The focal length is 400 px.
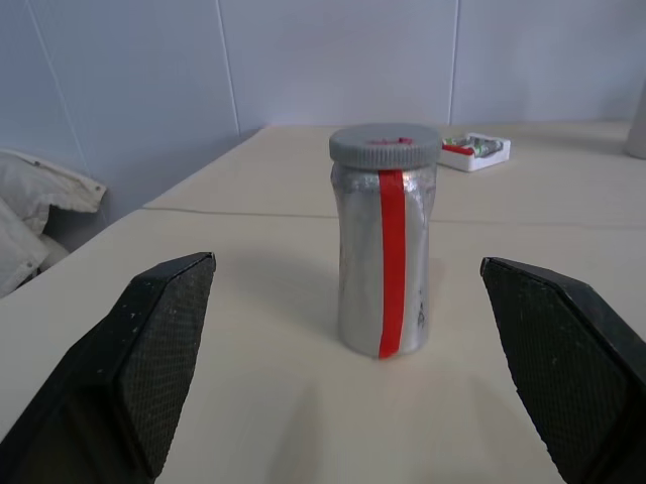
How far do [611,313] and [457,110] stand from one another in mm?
686

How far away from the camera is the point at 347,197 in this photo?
0.562 ft

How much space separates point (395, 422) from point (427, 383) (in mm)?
26

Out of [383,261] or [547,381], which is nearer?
[547,381]

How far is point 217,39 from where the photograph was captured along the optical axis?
74.8 cm

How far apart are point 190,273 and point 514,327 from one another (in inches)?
2.80

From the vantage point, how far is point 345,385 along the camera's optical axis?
0.178 meters

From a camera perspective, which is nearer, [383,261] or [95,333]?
[95,333]

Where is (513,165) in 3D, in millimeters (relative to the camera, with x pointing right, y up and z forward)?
(216, 89, 451)

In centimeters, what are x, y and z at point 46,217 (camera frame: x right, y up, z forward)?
(-64.5, 6.1, 92.1)

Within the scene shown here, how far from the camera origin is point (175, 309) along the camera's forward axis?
0.076 metres

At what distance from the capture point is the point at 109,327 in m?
0.064

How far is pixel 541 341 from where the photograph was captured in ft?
0.250

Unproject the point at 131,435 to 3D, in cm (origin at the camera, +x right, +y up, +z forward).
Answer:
(-2.9, -3.0, 6.1)

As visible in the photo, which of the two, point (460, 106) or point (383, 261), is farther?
point (460, 106)

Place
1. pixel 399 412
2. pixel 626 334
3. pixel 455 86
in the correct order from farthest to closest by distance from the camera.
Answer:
pixel 455 86
pixel 399 412
pixel 626 334

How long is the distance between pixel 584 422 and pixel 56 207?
1.090 metres

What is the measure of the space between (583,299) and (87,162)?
1.162 m

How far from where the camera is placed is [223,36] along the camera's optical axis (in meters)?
0.742

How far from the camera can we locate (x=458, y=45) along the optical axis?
640 millimetres

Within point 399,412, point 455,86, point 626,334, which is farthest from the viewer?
point 455,86

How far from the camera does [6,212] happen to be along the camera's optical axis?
0.907 meters
